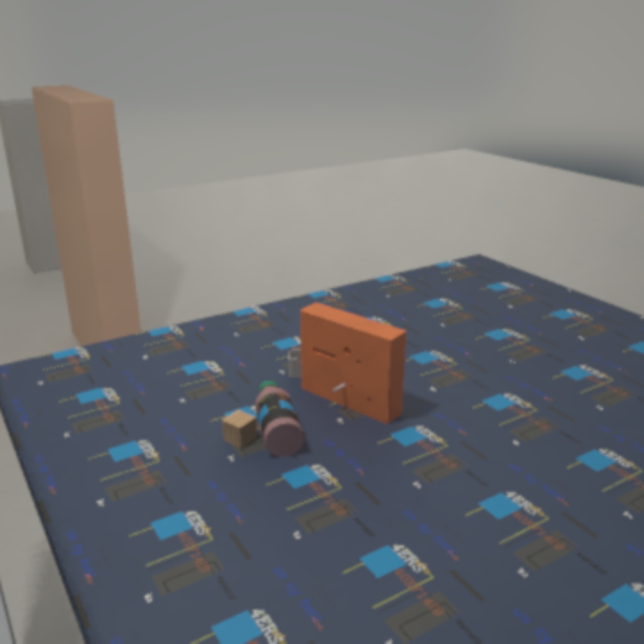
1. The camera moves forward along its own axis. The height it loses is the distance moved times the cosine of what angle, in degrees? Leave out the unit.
66
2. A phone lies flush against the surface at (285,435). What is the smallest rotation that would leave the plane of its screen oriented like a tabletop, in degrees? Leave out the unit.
90
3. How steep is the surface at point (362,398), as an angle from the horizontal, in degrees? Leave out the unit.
90
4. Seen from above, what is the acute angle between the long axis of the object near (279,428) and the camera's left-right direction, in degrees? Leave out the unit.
77
